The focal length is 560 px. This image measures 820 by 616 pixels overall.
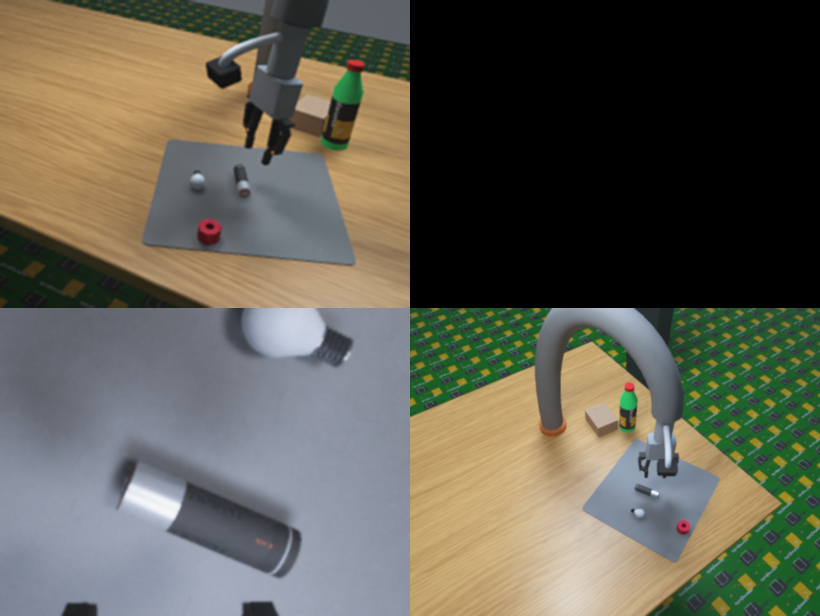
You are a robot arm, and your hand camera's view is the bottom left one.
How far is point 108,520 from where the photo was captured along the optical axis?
225 millimetres

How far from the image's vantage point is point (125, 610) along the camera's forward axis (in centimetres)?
23.4

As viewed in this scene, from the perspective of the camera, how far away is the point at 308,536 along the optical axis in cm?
23.5

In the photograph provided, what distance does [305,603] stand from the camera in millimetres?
241

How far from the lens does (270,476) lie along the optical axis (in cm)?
22.7
